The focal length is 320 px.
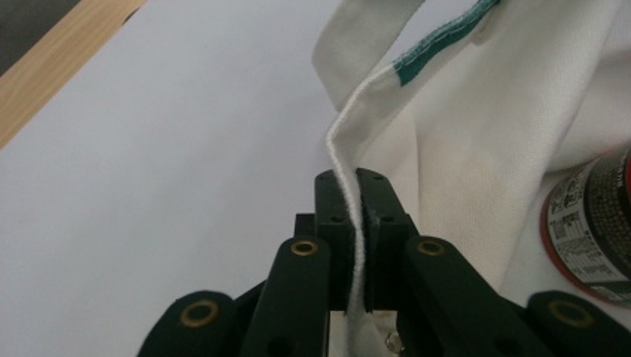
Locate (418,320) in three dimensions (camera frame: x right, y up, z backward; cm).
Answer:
(2.1, -2.9, -6.6)

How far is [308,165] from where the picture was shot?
0.18m

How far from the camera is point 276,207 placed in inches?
6.99

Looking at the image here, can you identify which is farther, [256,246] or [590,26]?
[256,246]

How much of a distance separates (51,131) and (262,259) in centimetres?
17.9

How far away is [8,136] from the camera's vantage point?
0.824 ft

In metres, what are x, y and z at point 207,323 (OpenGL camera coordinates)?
(-0.018, -0.024, -0.054)

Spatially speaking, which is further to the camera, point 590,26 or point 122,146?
point 122,146

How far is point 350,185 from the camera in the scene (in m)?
0.10

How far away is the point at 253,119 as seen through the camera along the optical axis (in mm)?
200

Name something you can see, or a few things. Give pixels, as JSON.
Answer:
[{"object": "green-trimmed handle", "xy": [445, 40]}]

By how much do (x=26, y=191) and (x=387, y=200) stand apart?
0.24m

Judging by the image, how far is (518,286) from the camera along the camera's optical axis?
146 mm

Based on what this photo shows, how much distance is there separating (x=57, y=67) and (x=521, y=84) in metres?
0.34

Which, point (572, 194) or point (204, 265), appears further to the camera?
point (204, 265)

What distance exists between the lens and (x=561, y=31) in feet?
0.38

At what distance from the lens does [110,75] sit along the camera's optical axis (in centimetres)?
23.1

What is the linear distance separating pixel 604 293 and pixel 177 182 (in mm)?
214
